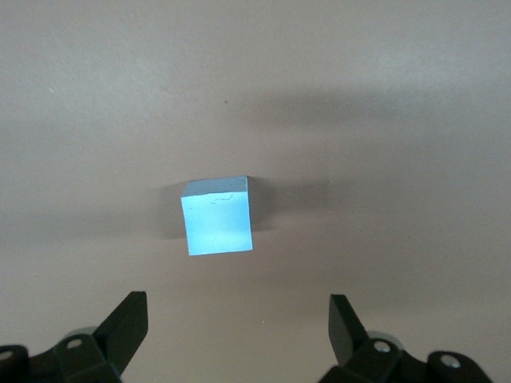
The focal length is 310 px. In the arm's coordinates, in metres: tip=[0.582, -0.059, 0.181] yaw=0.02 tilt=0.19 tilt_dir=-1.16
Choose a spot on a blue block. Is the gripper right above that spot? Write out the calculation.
Blue block: pixel (215, 203)
Where the gripper would land: (236, 226)
Error right in the picture ≈ -0.018 m
Error up in the picture ≈ 0.022 m
Picture right, in the arm's axes = (cos(yaw), sin(yaw)) = (cos(0.02), sin(0.02)) = (1.000, 0.020)
Picture up, in the arm's axes = (-sin(yaw), cos(yaw)) = (-0.020, 1.000)
Move = error right × picture right + error up × picture up = -0.018 × (1.000, 0.020) + 0.022 × (-0.020, 1.000) = (-0.018, 0.022) m
New position = tip + move = (0.582, -0.059) + (-0.018, 0.022) = (0.564, -0.037) m
Length of the move = √((-0.018)² + 0.022²) = 0.028 m
Lined up (within 0.02 m)? 0.028 ≥ 0.02, so no
